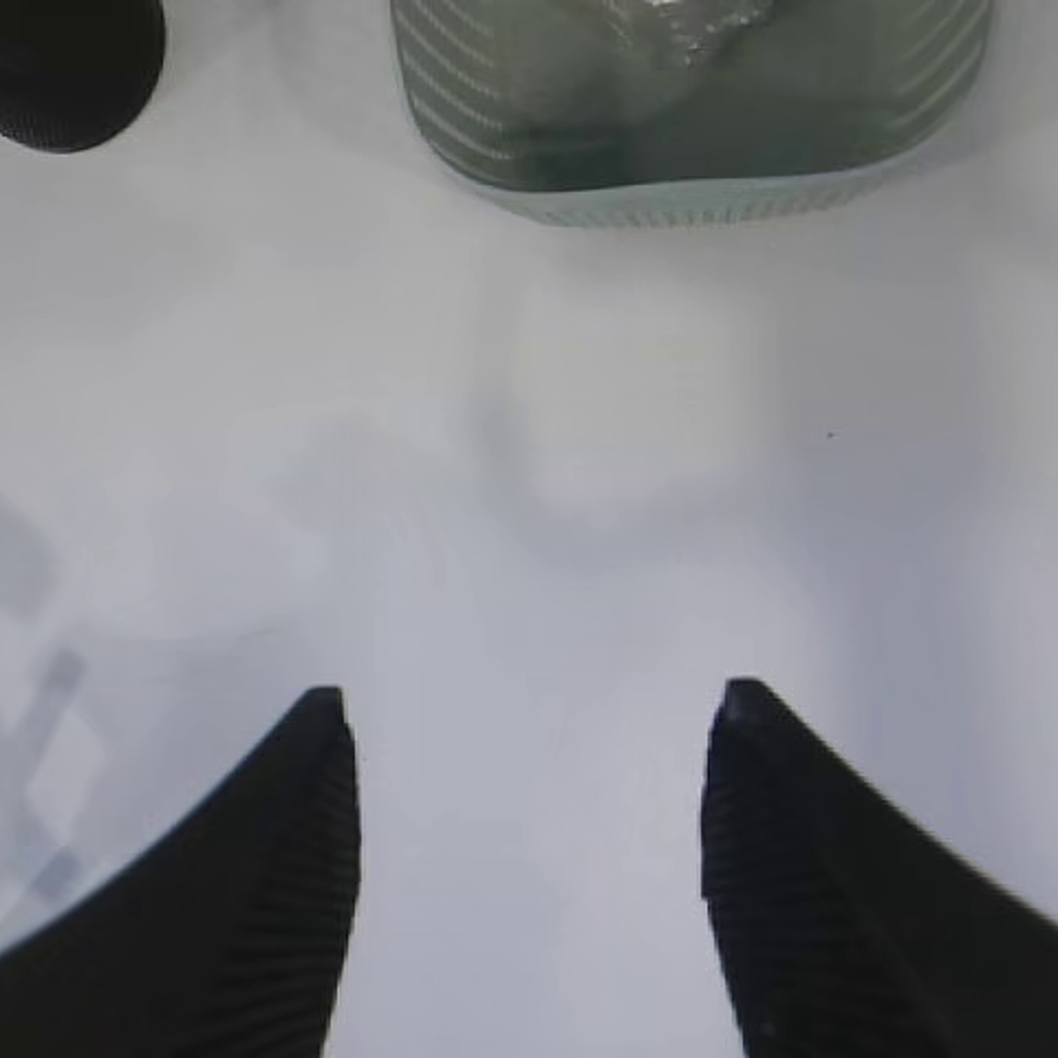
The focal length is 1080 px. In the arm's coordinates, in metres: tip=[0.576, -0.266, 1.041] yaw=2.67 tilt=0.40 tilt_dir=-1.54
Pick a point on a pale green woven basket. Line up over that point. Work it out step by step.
Pale green woven basket: pixel (569, 126)
Where the gripper would land: (656, 504)
Error right in the image ~ -0.030 m
Error up in the image ~ 0.127 m
Image right, in the arm's axes = (cos(yaw), sin(yaw)) = (cos(2.67), sin(2.67)) = (-0.891, 0.454)
Image up, in the arm's axes = (-sin(yaw), cos(yaw)) = (-0.454, -0.891)
Move = error right * image right + error up * image up = -0.030 * (-0.891, 0.454) + 0.127 * (-0.454, -0.891) = (-0.031, -0.127) m
Target = tip + move = (0.576, -0.266) + (-0.031, -0.127) = (0.545, -0.393) m
Distance to move = sqrt((-0.031)**2 + (-0.127)**2) = 0.131 m
Already lined up (within 0.02 m)? 0.131 >= 0.02, so no
